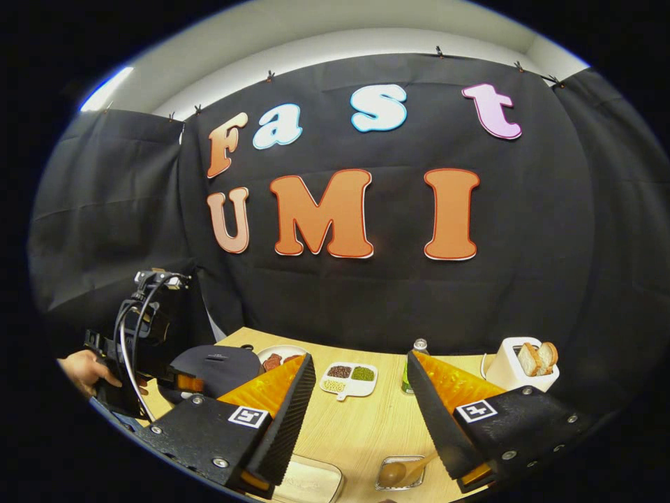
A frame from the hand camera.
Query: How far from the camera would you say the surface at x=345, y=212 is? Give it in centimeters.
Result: From where the picture was taken, the surface at x=345, y=212 is about 69.0 centimeters away.
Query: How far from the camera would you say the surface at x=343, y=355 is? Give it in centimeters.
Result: From where the picture was taken, the surface at x=343, y=355 is about 69.6 centimeters away.
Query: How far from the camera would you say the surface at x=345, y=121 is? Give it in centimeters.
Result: From where the picture was taken, the surface at x=345, y=121 is about 63.6 centimeters away.
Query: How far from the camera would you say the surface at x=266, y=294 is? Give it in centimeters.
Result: From where the picture was taken, the surface at x=266, y=294 is about 87.4 centimeters away.
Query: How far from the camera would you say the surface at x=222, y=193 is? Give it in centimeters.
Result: From where the picture was taken, the surface at x=222, y=193 is about 86.2 centimeters away.
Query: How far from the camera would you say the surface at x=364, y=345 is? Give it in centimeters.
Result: From where the picture was taken, the surface at x=364, y=345 is about 75.4 centimeters away.
